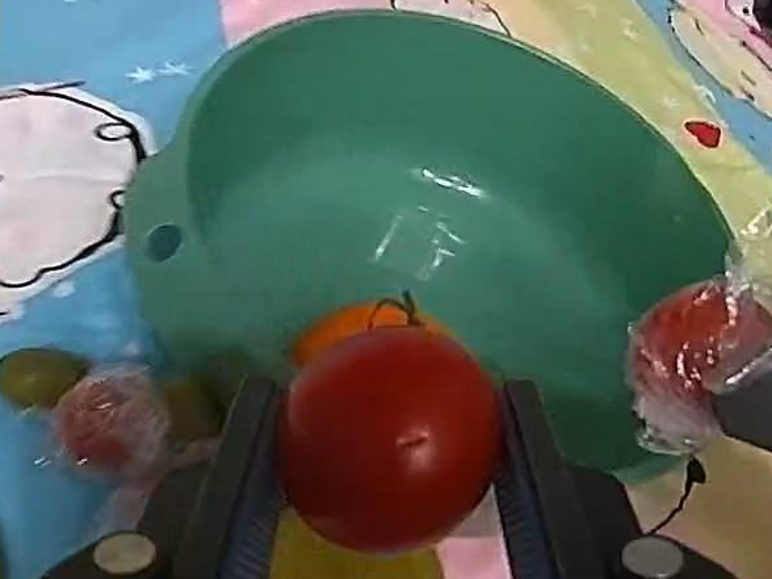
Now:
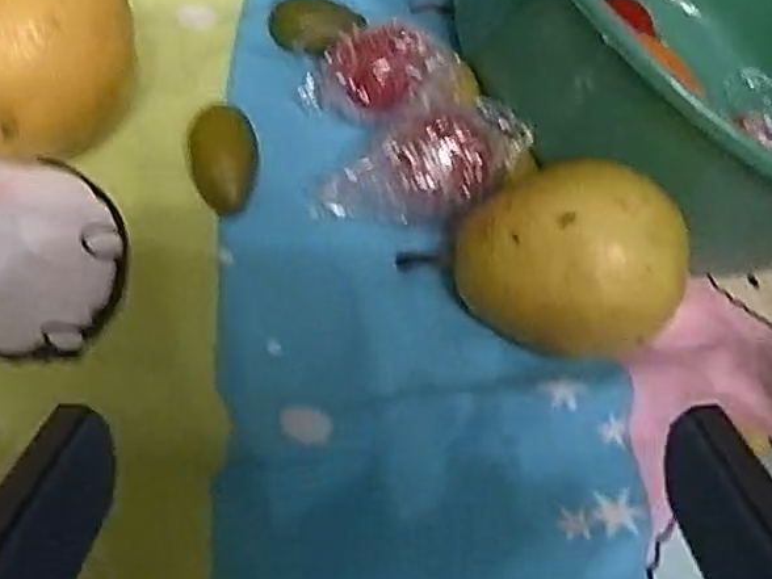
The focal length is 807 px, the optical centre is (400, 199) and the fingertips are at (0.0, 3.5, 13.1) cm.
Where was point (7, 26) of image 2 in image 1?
out of view
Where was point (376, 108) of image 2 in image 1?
[105, 468]
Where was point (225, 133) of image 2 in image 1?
out of view
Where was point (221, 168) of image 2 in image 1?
out of view
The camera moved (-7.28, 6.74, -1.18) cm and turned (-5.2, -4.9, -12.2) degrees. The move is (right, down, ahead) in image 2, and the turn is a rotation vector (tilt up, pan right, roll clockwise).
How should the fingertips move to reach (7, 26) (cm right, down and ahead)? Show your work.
In image 1: out of view, so can't triangulate
Estimated depth: about 16.4 cm
Right of the camera: about -8.9 cm
Down from the camera: about -3.9 cm
Offset = (right, down, depth) - fingertips = (-8.9, -3.9, 16.4) - (0.0, 3.5, 13.1) = (-8.9, -7.4, 3.3) cm
Is that point where the fingertips would close? no
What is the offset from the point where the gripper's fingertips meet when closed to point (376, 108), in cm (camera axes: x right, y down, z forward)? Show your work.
In image 1: (105, 468)
Lens distortion: too large to triangulate
Estimated depth: about 23.8 cm
Right of the camera = (x - centre x) * depth / focal length = (376 - 400) * 23.8 / 807 = -0.7 cm
Down from the camera = (y - centre y) * depth / focal length = (108 - 199) * 23.8 / 807 = -2.7 cm
Offset = (right, down, depth) - fingertips = (-0.7, -2.7, 23.8) - (0.0, 3.5, 13.1) = (-0.7, -6.2, 10.7) cm
Is that point where the fingertips would close? no
